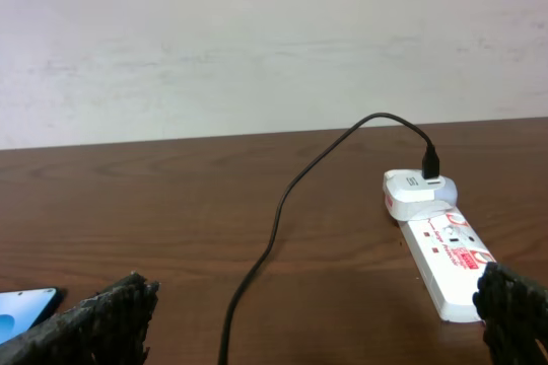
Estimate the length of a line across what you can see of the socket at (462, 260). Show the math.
Real span: about 6.6 cm
Opposite edges: (423, 278), (487, 250)
Span in the image = sqrt((487 - 423)^2 + (278 - 250)^2) = 70 px
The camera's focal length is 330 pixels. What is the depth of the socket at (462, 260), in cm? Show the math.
Distance from the camera = focal length * real span / span in the image = 330 * 6.6 / 70 = 31.1 cm
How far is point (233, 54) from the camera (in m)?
0.547
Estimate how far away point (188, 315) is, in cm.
28.7
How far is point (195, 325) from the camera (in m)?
0.279
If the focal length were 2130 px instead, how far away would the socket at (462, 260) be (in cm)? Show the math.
Distance from the camera = focal length * real span / span in the image = 2130 * 6.6 / 70 = 200.8 cm
